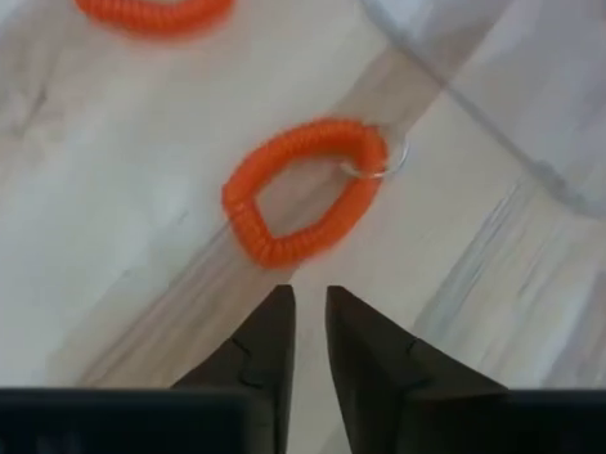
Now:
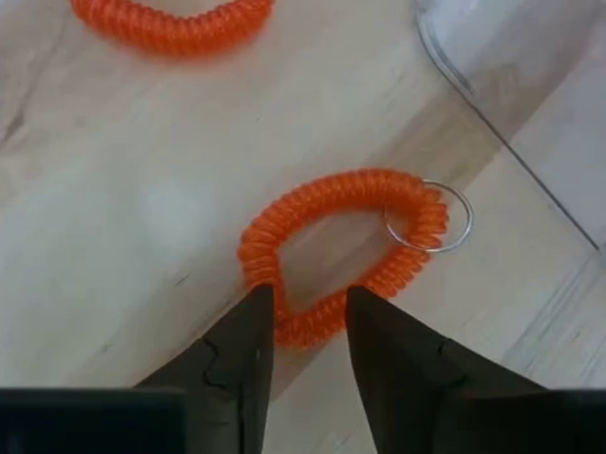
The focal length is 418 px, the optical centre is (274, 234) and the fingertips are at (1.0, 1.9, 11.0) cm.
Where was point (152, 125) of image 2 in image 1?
[148, 94]
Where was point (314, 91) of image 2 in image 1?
[280, 59]
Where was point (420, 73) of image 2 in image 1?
[366, 34]
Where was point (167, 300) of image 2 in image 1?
[169, 238]
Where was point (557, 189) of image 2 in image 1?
[494, 120]
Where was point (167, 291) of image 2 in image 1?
[170, 230]
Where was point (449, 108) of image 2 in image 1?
[392, 61]
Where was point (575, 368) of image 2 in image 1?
[519, 267]
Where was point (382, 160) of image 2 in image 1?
[340, 108]
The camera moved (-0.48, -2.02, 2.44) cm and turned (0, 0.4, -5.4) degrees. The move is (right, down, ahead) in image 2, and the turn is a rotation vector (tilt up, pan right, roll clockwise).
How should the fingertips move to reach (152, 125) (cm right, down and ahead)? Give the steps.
Same point in image 1: (148, 94)
Lens distortion: small
Corrected for the turn = (148, 94) rotated by (0, -0.4, 5.4) degrees = (159, 82)
Disparity in y = 82 - 125 = -43 px
Pixels from centre = 82 - 234 = -152 px
Depth = (focal length * move down - pixels from centre * move ahead) / disparity = (418 * (-2.02) - (-152) * 2.44) / (-43) = (-844.36 - (-370.88)) / (-43) = -473.48 / (-43) = 11.0 cm
Right of the camera = (x - centre x) * depth / focal length = (152 - 274) * 11.0 / 418 = -3.2 cm
Down from the camera = (y - centre y) * depth / focal length = (125 - 234) * 11.0 / 418 = -2.9 cm
From the fingertips = (right, down, depth) - fingertips = (-3.2, -2.9, 11.0) - (1.0, 1.9, 11.0) = (-4.2, -4.8, 0.0) cm
Between the fingers? no
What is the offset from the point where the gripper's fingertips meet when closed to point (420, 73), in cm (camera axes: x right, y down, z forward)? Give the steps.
Same point in image 1: (366, 34)
Lens distortion: small
Corrected for the turn = (366, 34) rotated by (0, -0.4, 5.4) degrees = (381, 44)
Disparity in x = 381 - 420 = -39 px
Pixels from centre = 381 - 274 = 107 px
Depth = (focal length * move right - pixels from centre * move ahead) / disparity = (418 * (-0.48) - 107 * 2.44) / (-39) = (-200.64 - 261.08) / (-39) = -461.72 / (-39) = 11.8 cm
Right of the camera = (x - centre x) * depth / focal length = (420 - 274) * 11.8 / 418 = 4.1 cm
Down from the camera = (y - centre y) * depth / focal length = (73 - 234) * 11.8 / 418 = -4.5 cm
From the fingertips = (right, down, depth) - fingertips = (4.1, -4.5, 11.8) - (1.0, 1.9, 11.0) = (3.1, -6.4, 0.8) cm
Between the fingers? no
